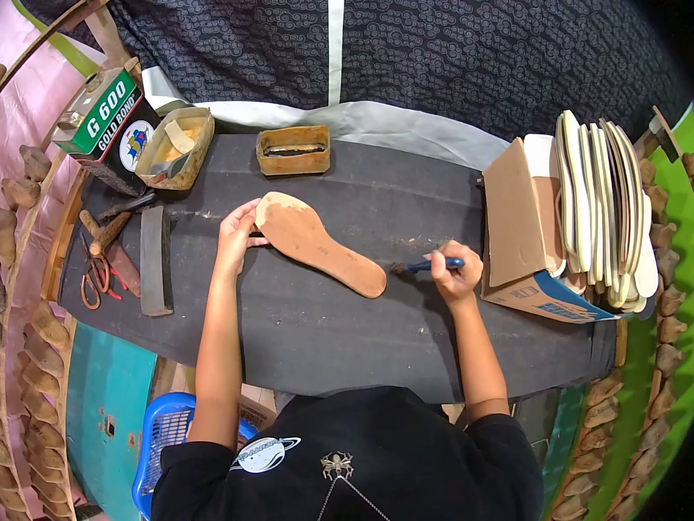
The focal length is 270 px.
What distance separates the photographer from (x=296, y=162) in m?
0.420

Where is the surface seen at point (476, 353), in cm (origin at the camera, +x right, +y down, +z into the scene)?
(19.0, 13.2, 33.7)

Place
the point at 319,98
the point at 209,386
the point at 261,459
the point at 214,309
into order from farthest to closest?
the point at 319,98 > the point at 214,309 > the point at 209,386 > the point at 261,459

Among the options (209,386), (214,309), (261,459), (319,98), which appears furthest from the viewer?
(319,98)

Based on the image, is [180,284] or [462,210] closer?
[180,284]

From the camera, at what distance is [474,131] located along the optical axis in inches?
25.10

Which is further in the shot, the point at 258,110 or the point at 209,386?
the point at 258,110

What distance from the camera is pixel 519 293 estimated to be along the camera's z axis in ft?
1.176

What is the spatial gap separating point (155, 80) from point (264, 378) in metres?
0.723

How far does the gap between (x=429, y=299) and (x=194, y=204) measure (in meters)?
0.482

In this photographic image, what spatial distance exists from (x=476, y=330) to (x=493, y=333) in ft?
0.419

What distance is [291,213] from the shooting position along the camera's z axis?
408 mm

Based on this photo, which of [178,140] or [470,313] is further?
[178,140]

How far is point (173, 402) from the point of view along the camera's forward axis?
55.0cm

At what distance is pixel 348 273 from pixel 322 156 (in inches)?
7.73

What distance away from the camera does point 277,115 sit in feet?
1.968

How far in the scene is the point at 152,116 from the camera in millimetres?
372

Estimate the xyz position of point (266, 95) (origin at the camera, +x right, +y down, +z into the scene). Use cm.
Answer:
(-19.1, -41.8, 56.2)

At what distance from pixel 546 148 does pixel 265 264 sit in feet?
1.755

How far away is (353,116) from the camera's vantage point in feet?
2.139

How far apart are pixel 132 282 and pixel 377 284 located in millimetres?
435

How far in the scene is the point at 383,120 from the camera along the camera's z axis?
0.664m

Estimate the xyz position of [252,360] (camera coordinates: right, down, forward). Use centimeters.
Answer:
(-14.3, 15.5, 37.5)
